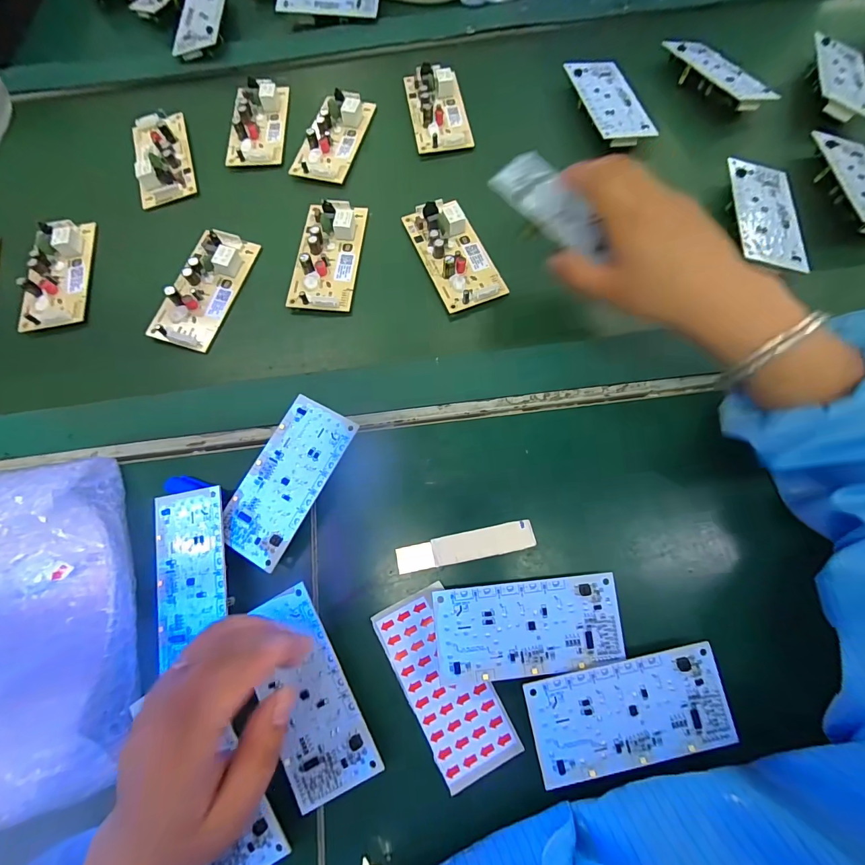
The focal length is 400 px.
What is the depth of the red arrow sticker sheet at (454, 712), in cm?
25.6
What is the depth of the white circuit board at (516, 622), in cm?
24.9
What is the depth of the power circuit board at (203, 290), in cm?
35.2
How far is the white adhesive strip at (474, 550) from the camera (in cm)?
28.1
